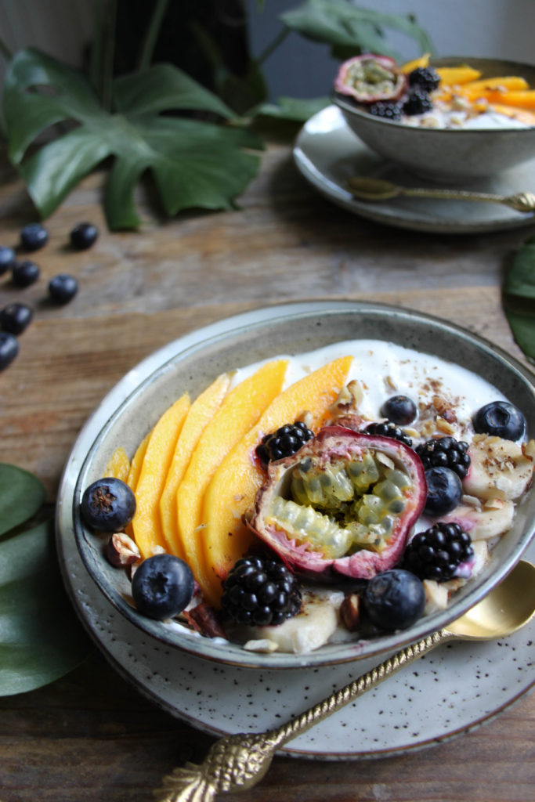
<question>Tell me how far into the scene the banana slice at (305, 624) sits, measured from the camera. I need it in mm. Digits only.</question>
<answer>263</answer>
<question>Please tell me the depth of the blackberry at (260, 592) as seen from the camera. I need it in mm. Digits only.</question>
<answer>262</answer>
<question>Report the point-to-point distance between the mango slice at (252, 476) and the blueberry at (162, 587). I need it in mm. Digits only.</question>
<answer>55</answer>
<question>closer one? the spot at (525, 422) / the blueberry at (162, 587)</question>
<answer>blueberry at (162, 587)</answer>
